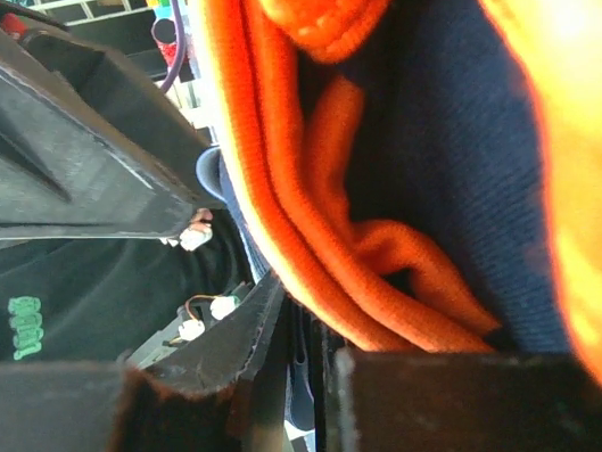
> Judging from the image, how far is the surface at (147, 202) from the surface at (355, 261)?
approx. 7.5 centimeters
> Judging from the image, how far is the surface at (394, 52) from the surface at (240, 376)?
approx. 5.6 centimeters
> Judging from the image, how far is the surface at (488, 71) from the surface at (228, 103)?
approx. 3.6 centimeters
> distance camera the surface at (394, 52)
approx. 7.6 centimeters
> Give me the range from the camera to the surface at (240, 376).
approx. 7.5 centimeters
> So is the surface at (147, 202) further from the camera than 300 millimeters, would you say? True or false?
false
